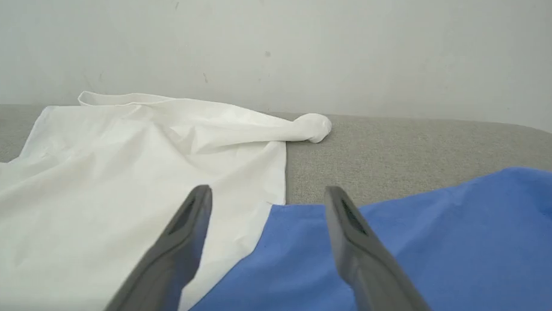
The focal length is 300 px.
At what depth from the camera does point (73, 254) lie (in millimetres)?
220

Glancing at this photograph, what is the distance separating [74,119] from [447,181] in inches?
16.97

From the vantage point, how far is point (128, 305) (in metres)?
0.06

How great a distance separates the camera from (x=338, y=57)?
51.7cm

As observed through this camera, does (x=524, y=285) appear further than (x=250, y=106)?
No

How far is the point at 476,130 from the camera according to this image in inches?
15.68

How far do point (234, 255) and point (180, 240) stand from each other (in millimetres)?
125

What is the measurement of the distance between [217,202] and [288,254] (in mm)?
87

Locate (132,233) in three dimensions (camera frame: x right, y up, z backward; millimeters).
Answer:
(-114, -62, -231)

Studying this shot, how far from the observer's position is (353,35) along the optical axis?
493mm

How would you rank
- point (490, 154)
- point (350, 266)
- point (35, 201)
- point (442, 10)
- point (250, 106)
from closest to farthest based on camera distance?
point (350, 266) < point (35, 201) < point (490, 154) < point (442, 10) < point (250, 106)

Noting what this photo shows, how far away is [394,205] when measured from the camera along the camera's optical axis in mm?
260

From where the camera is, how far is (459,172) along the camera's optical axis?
1.022 feet

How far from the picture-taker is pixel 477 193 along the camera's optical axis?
271mm

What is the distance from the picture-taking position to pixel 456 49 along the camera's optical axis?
484 millimetres

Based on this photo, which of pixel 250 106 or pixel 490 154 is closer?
pixel 490 154

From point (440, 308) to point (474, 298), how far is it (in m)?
0.03

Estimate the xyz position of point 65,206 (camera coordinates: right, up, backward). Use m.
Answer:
(-0.191, -0.046, -0.260)

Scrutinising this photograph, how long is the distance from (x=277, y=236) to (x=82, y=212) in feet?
0.58

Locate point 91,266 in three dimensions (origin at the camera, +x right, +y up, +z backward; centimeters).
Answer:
(-13.5, -8.1, -21.0)

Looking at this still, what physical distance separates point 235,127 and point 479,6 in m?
0.41

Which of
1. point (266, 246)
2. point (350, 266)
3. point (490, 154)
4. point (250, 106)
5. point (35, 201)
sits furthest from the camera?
point (250, 106)
